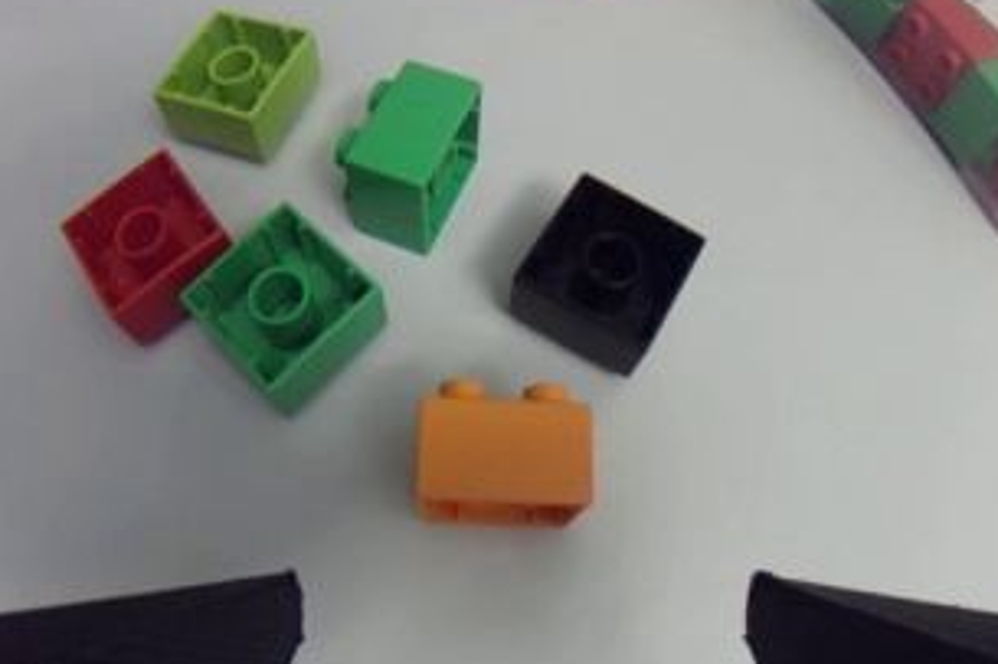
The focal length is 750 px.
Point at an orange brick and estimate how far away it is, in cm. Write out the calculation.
Location: (502, 456)
Edge pixels: (413, 453), (590, 453)
Span in pixels = 590 - 413 = 177 px
Real span ≈ 3.1 cm
Distance from the camera = focal length · real span / span in pixels = 750 · 3.1 / 177 = 13.1 cm
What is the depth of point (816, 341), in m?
0.180
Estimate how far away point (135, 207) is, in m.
0.158
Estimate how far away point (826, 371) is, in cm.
17.7
